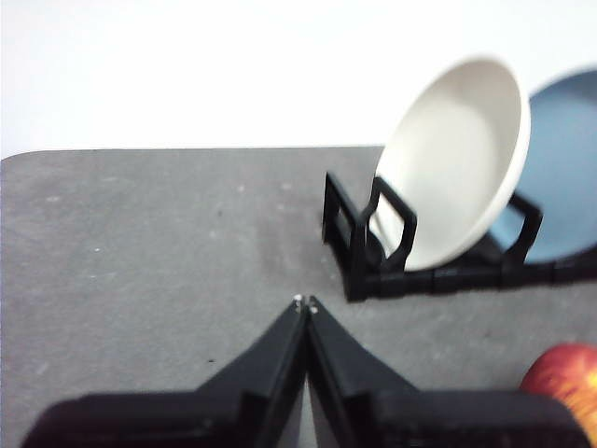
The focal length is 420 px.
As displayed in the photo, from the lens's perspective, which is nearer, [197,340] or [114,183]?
[197,340]

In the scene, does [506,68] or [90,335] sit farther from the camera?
[506,68]

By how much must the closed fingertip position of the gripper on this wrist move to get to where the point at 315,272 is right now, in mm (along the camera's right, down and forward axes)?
(10, 20, 286)

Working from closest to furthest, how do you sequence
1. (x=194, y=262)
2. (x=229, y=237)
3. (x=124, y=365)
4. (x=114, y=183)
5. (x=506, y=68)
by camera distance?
(x=124, y=365) → (x=506, y=68) → (x=194, y=262) → (x=229, y=237) → (x=114, y=183)

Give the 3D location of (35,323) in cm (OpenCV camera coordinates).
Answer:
(-21.1, 7.7, 33.3)

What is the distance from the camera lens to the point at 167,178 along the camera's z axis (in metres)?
0.62

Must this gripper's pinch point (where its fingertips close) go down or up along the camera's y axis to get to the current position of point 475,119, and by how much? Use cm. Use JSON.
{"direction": "up", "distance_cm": 12.7}

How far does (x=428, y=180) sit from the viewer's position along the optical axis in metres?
0.44

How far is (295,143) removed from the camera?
807mm

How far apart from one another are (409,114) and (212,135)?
41.6 centimetres

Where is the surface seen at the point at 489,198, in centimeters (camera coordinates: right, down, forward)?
(14.5, -2.1, 33.7)

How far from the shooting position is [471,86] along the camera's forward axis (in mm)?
408

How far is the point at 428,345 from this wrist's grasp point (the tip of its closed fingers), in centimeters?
23.0

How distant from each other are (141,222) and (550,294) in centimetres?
43.8

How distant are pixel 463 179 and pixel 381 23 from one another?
0.46 metres

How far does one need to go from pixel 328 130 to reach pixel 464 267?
0.48m

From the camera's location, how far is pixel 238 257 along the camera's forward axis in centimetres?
43.7

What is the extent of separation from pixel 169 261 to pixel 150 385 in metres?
0.16

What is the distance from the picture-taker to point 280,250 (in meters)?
0.45

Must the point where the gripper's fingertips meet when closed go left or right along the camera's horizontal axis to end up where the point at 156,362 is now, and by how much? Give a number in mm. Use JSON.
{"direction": "left", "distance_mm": 106}

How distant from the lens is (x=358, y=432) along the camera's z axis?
0.06 meters

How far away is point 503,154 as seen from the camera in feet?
1.13

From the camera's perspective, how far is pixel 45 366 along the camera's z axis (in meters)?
0.30

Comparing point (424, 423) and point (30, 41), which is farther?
point (30, 41)

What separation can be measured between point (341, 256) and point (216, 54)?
47.4 centimetres

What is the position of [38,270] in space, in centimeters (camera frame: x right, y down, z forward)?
(-25.1, 4.3, 40.0)

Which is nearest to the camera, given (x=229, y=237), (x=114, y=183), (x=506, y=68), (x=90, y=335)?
(x=90, y=335)
